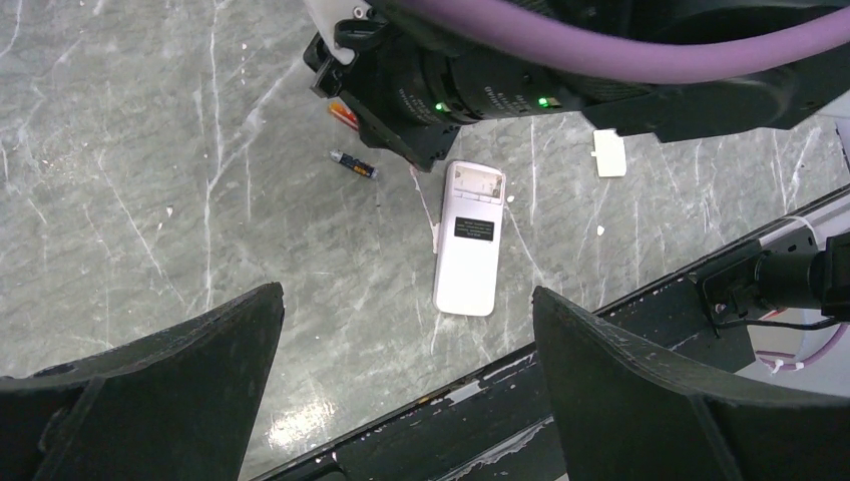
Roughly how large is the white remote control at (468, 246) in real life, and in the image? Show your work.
True size ~ 13.2 cm
Opposite edges: (462, 313), (476, 165)
Size in pixels = sqrt((476 - 462)**2 + (313 - 165)**2) = 149 px
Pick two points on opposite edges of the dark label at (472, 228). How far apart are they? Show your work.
True size ~ 3.5 cm
Opposite edges: (455, 226), (493, 232)
Size in pixels = sqrt((493 - 455)**2 + (232 - 226)**2) = 38 px
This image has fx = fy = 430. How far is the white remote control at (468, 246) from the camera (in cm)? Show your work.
Distance from the camera = focal length * true size / size in pixels = 430 * 13.2 / 149 = 38.1 cm
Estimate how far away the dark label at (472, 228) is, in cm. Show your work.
Distance from the camera = focal length * true size / size in pixels = 430 * 3.5 / 38 = 39.6 cm
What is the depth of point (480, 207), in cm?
38.1
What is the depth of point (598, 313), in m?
0.441
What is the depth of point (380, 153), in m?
0.374
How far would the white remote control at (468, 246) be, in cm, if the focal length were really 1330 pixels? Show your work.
Distance from the camera = focal length * true size / size in pixels = 1330 * 13.2 / 149 = 117.8 cm
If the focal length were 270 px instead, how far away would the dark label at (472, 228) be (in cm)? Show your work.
Distance from the camera = focal length * true size / size in pixels = 270 * 3.5 / 38 = 24.9 cm
